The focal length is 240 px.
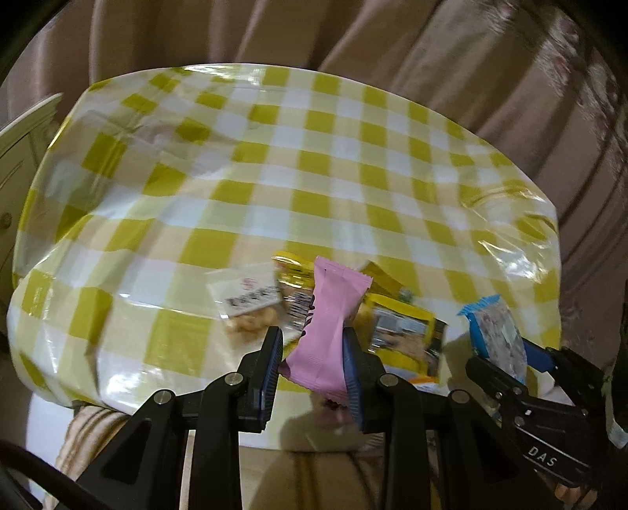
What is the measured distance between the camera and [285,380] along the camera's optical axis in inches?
7.18

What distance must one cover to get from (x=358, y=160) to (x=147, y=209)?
363 mm

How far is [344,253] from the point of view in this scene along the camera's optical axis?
0.284 meters

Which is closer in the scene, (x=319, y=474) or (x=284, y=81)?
(x=319, y=474)

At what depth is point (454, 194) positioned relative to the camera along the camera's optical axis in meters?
0.412

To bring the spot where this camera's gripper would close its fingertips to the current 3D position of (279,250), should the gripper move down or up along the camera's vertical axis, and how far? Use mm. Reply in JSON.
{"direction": "up", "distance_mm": 56}

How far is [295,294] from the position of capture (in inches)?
8.63

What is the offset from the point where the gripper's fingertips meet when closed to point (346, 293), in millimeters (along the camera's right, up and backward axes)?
(21, 22, -4)

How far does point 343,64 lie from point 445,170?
0.328 meters

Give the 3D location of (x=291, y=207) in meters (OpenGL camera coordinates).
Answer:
(-0.024, 0.086, -0.319)

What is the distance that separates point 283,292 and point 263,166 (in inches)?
9.65

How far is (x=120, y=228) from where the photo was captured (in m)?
0.234

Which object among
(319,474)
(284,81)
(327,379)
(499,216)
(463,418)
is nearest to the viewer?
(463,418)

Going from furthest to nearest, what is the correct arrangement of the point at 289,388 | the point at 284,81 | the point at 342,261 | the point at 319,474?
the point at 284,81 → the point at 342,261 → the point at 289,388 → the point at 319,474

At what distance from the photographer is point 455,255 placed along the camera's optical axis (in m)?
0.337

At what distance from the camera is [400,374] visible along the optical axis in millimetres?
175

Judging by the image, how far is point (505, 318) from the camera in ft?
0.471

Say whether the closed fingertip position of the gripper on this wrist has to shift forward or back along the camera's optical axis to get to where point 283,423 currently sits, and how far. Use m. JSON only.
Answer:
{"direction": "forward", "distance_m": 0.030}

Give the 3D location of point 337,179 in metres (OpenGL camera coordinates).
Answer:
(0.047, 0.154, -0.385)

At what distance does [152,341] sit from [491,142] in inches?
33.09

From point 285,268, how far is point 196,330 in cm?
10.1

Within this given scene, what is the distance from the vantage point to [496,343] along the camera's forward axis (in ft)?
0.417

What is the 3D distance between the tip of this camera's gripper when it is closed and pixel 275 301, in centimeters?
7.7

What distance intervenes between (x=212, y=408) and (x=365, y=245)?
270 millimetres

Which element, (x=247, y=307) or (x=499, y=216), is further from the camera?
(x=499, y=216)

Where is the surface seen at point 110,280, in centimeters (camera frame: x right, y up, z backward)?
(-20.7, -1.0, -18.9)

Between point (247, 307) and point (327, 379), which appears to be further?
point (247, 307)
